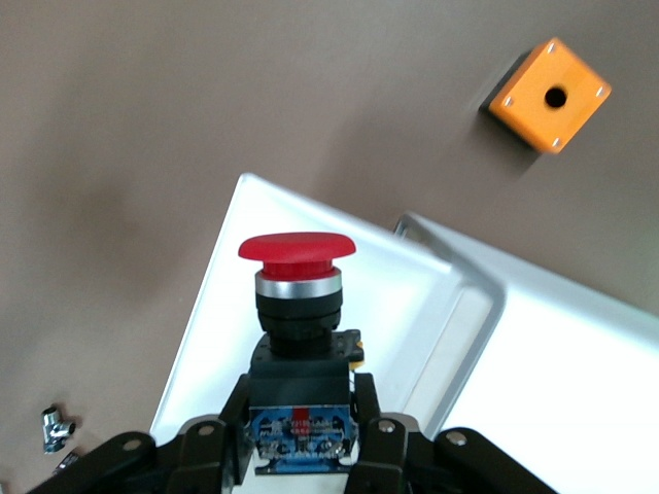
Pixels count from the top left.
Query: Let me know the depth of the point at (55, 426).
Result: ~537mm.
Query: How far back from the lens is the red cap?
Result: ~130mm.
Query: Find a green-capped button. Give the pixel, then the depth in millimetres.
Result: No green-capped button in this image.
